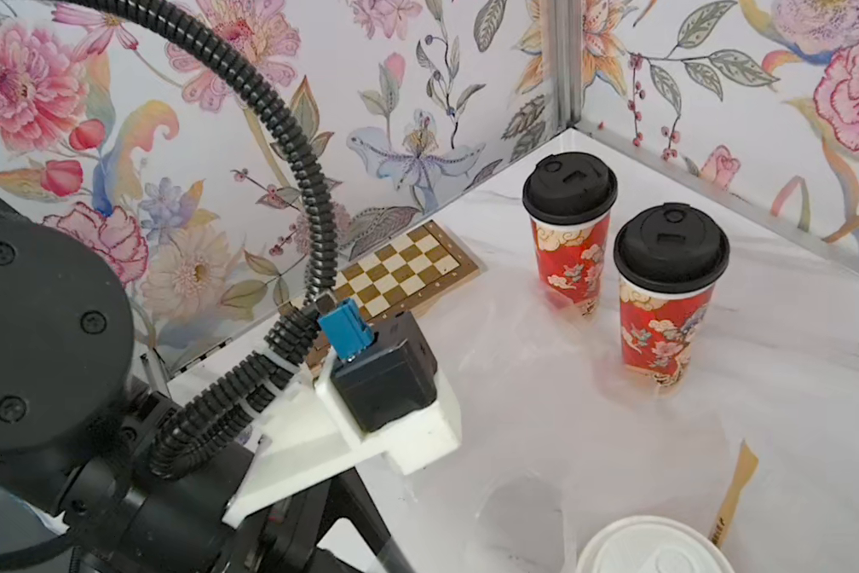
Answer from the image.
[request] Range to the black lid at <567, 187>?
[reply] approx. 53.3 cm
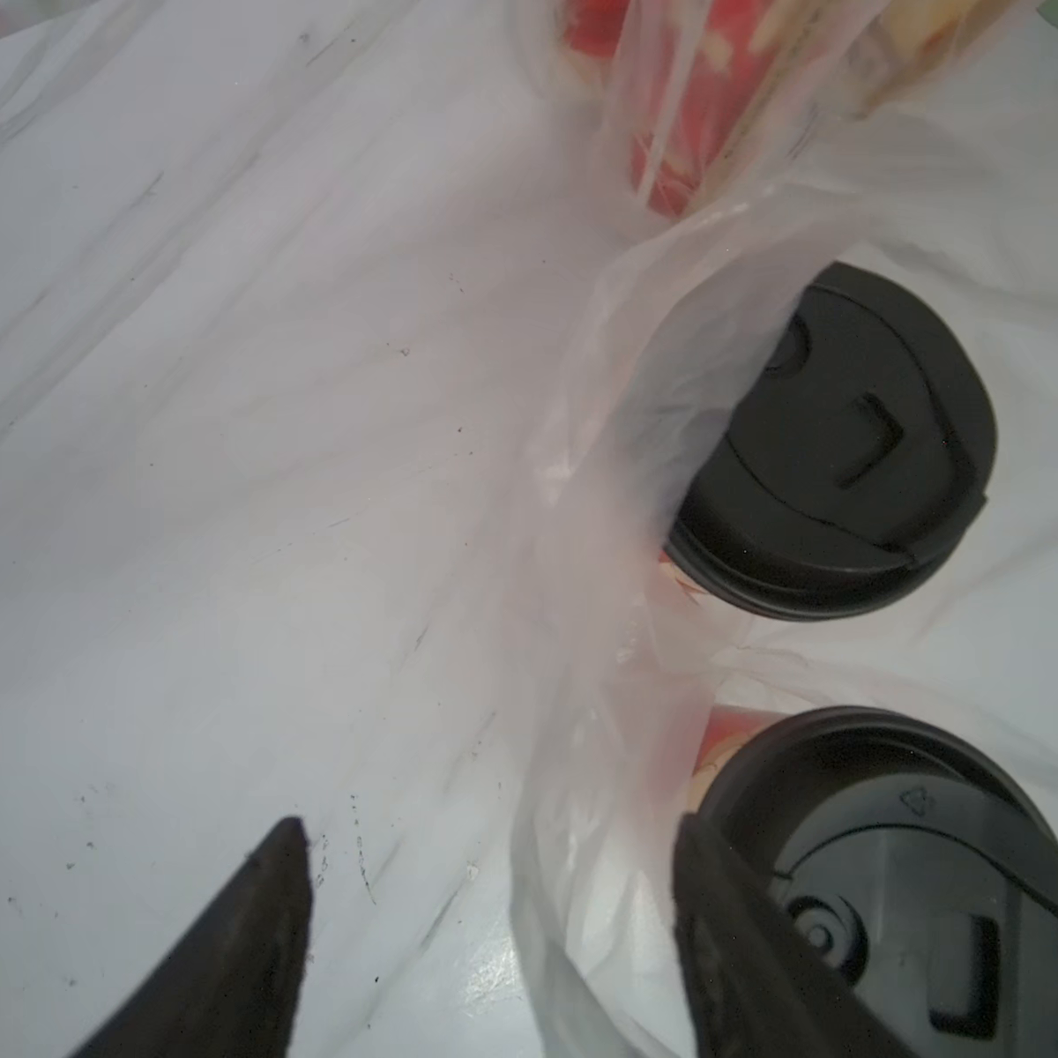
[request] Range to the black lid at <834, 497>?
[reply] approx. 13.5 cm
